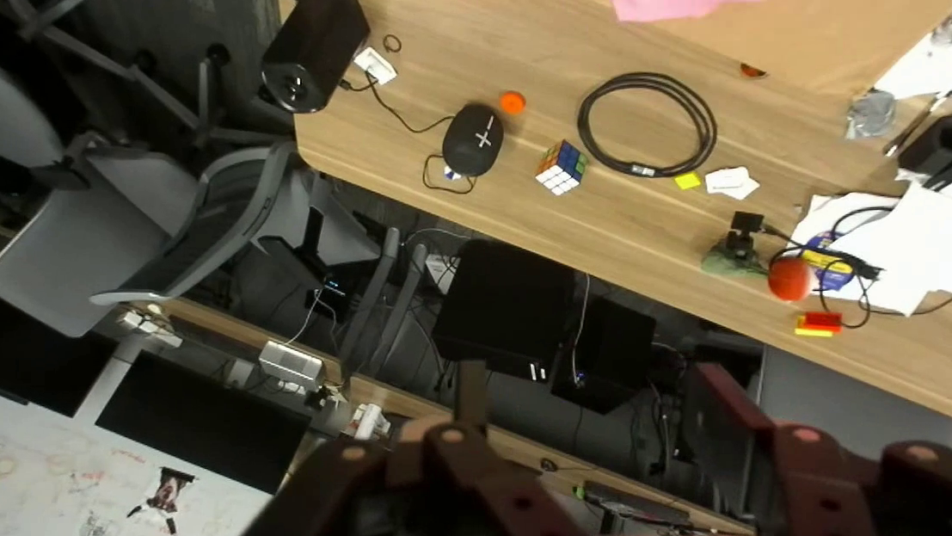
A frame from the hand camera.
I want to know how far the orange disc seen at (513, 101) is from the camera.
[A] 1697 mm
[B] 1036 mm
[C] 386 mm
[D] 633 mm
[B] 1036 mm

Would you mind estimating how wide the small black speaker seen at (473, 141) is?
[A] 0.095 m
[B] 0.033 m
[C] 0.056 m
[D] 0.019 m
[A] 0.095 m

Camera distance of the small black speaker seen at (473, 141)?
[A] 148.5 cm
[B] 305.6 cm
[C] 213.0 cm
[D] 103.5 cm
[D] 103.5 cm

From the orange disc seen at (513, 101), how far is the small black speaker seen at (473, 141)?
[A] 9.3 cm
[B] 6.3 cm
[A] 9.3 cm

